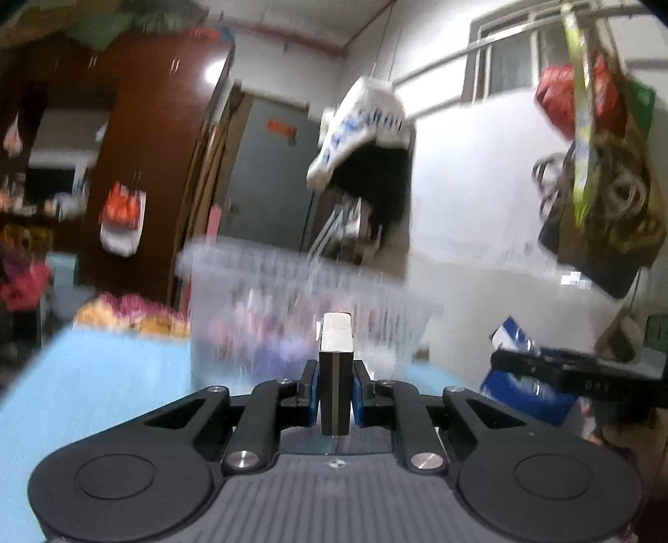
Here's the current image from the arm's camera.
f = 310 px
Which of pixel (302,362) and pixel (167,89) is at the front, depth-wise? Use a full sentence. Checking pixel (302,362) against pixel (167,89), the one with less depth is pixel (302,362).
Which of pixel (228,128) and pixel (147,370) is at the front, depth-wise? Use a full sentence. Checking pixel (228,128) against pixel (147,370), the one with less depth is pixel (147,370).
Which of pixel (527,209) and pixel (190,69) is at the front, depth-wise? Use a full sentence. Checking pixel (527,209) against pixel (190,69), the one with less depth is pixel (527,209).
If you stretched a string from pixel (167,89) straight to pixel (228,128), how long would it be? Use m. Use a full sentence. Between pixel (167,89) and pixel (228,128), the distance is 0.76 metres.
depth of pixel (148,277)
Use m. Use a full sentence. The camera depth at pixel (148,277) is 2.00 metres.
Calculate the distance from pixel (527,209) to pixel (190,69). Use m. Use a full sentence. The real-world distance between pixel (527,209) and pixel (190,69) is approximately 2.44 metres.
